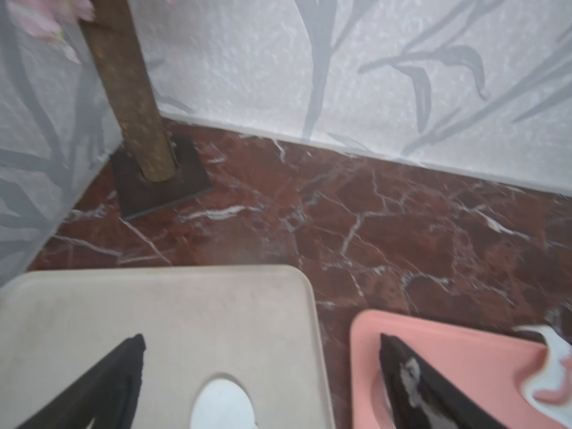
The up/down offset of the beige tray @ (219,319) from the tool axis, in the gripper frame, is 152 millimeters down.
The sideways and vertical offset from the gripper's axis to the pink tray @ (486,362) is 272 millimeters right and 190 millimeters down.
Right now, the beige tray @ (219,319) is 215 millimeters from the gripper tips.
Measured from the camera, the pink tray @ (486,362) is 286 millimeters away.
